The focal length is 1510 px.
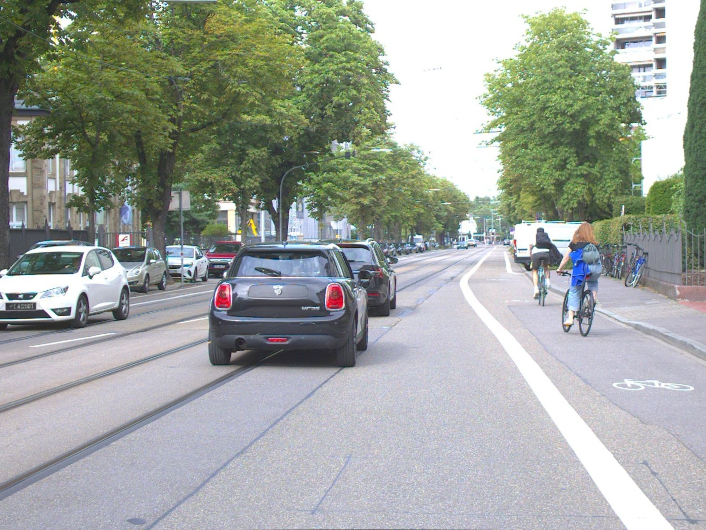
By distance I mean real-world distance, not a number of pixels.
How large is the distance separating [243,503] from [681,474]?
9.98 feet

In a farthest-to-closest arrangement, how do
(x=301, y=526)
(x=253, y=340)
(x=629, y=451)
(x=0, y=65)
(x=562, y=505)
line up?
1. (x=0, y=65)
2. (x=253, y=340)
3. (x=629, y=451)
4. (x=562, y=505)
5. (x=301, y=526)

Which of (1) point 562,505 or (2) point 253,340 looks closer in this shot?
(1) point 562,505

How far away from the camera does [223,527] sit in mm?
8031

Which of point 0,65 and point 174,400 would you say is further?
point 0,65

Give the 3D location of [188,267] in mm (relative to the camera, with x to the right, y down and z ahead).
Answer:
(-6319, 94, 58092)

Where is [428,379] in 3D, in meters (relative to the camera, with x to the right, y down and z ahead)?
(0.80, 1.20, 15.92)

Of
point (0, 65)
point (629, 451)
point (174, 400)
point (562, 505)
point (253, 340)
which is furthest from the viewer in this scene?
point (0, 65)

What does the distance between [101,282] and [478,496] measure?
61.4 feet

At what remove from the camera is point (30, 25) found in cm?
3400

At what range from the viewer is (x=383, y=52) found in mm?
79487

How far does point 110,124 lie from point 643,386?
3248 centimetres

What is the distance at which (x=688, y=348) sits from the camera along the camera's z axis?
815 inches

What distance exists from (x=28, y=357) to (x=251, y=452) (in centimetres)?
903

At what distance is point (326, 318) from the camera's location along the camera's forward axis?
16567 millimetres

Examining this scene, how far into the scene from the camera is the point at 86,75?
43.9 m

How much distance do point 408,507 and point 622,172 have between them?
7289 cm

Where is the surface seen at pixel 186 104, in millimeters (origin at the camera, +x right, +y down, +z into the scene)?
(-5880, -5647, 53471)

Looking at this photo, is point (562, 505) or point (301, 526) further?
point (562, 505)

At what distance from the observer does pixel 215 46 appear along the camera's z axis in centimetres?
5176

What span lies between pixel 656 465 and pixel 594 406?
3401 mm

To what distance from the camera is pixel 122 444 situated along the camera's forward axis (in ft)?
35.2

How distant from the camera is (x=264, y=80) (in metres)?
51.1
